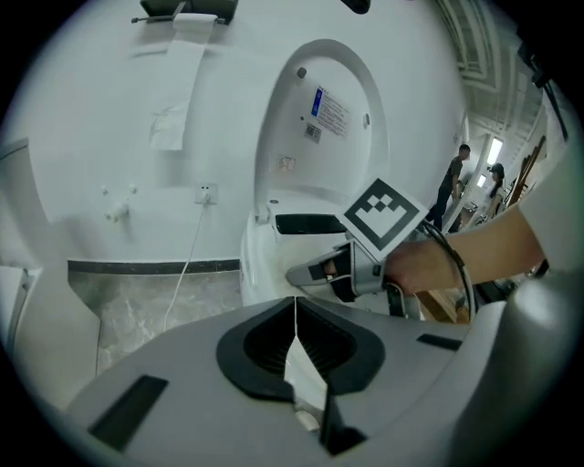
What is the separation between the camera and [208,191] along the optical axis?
1.472 feet

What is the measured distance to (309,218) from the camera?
1.044 ft

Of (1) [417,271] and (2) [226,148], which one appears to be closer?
(1) [417,271]

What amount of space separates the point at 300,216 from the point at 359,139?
335mm

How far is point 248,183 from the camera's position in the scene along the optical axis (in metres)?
0.49

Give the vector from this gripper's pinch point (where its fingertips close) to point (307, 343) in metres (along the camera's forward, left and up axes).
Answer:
(-0.021, -0.004, -0.032)

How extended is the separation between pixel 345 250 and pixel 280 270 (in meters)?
0.12

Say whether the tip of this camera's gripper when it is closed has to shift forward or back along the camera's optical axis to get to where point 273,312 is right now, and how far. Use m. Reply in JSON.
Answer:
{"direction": "back", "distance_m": 0.027}

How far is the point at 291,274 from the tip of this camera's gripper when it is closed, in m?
0.09

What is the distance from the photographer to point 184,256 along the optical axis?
0.56 m

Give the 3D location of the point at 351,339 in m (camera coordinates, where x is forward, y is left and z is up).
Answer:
(0.054, -0.028, -0.052)

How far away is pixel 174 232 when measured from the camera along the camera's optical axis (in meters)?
0.47

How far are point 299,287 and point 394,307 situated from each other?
13.2 cm

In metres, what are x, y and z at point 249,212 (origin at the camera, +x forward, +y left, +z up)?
(0.567, 0.185, 0.085)

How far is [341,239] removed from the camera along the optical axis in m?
0.36

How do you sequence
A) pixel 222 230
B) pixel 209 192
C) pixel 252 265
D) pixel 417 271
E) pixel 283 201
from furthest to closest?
1. pixel 222 230
2. pixel 209 192
3. pixel 283 201
4. pixel 252 265
5. pixel 417 271

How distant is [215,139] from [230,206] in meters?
0.25

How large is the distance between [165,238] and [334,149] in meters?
0.72

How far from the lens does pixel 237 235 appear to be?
0.61 metres

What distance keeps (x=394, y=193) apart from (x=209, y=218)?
59.2cm

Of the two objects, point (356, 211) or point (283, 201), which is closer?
point (356, 211)

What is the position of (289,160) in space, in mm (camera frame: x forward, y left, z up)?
(295, 7, 169)

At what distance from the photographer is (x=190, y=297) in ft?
1.72

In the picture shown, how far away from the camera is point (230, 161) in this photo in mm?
423

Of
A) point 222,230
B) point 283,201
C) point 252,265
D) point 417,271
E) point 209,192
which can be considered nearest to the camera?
point 417,271

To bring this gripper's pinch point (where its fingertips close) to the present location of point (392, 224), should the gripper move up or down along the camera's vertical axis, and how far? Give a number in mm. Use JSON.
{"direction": "up", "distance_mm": 60}

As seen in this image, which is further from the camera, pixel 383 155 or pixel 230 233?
pixel 230 233
